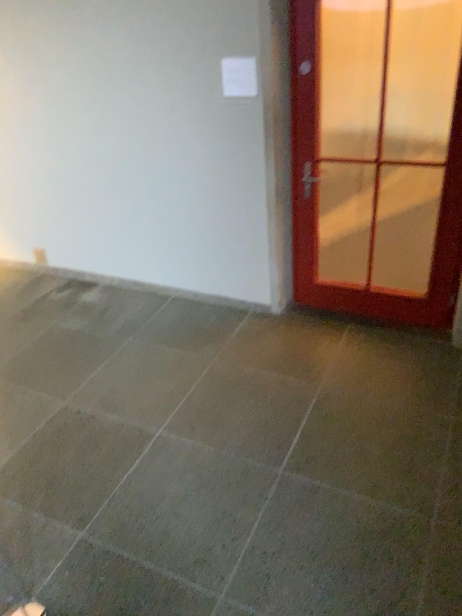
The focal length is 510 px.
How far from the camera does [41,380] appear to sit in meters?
3.32

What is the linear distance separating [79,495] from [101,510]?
0.51ft

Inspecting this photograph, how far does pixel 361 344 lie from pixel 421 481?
3.60 ft

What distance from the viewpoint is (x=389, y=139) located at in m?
2.99

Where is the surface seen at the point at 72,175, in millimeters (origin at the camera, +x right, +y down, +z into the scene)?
(-1230, -979, 4000)

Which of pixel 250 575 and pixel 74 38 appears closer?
pixel 250 575

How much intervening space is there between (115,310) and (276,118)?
74.6 inches

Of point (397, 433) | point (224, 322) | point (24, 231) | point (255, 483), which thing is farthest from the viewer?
point (24, 231)

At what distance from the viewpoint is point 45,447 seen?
2.82 m

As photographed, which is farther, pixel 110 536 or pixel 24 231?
pixel 24 231

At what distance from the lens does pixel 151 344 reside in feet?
11.7

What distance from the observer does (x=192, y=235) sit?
3787 mm

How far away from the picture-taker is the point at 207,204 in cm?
359

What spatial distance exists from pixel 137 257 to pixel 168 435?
174 cm

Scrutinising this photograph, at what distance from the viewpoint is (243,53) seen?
2.94m

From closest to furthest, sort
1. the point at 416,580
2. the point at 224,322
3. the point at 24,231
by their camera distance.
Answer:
1. the point at 416,580
2. the point at 224,322
3. the point at 24,231

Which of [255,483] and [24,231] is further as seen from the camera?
[24,231]

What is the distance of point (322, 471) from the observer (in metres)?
2.55

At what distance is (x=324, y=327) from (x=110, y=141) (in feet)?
6.61

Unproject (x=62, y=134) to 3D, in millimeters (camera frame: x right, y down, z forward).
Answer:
(-1251, -1245, 3836)

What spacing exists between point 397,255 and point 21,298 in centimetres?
300

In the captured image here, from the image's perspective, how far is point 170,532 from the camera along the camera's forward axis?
232 centimetres

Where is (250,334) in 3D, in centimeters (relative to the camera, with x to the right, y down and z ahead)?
(14, 23, 356)
